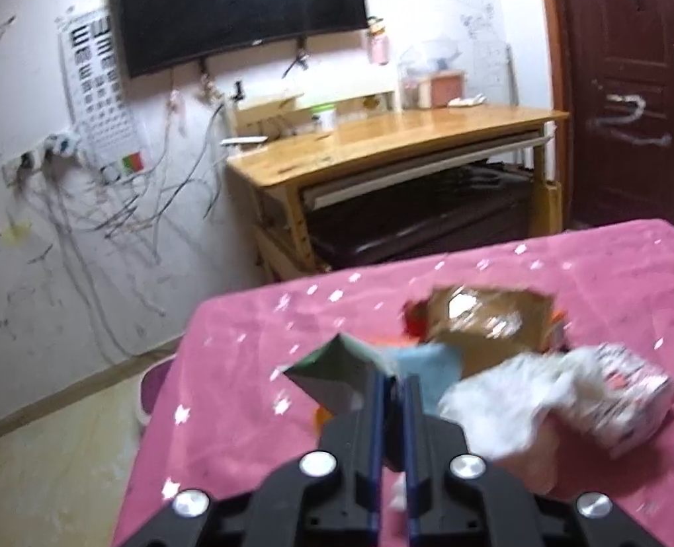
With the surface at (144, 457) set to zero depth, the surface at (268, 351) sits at 9 cm.
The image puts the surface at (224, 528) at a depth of 6 cm.
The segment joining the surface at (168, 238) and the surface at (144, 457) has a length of 140 cm.
